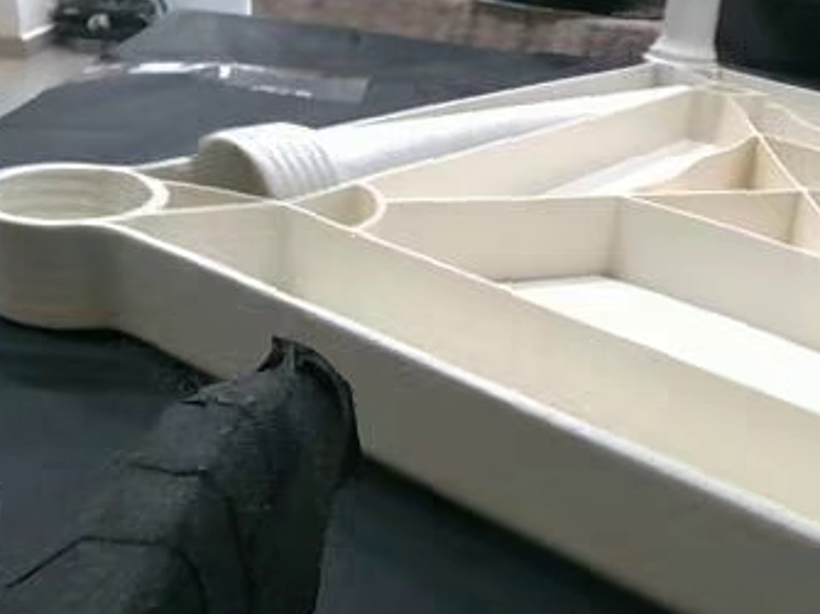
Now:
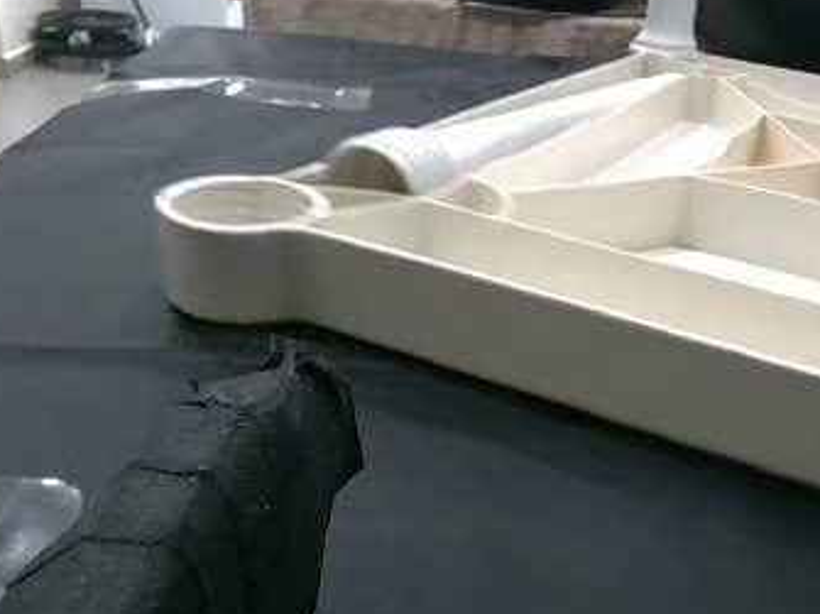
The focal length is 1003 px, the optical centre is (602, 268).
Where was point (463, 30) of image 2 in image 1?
[474, 26]
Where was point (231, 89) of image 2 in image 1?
[222, 75]
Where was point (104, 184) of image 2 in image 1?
hidden
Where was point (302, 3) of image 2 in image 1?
out of view
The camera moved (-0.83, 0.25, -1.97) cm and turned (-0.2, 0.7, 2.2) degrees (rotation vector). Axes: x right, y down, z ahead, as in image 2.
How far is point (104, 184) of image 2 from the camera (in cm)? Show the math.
In image 1: hidden, so can't triangulate
Estimated depth: about 43.6 cm
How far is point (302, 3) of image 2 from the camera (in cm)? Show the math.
In image 1: out of view, so can't triangulate
Estimated depth: about 110.5 cm
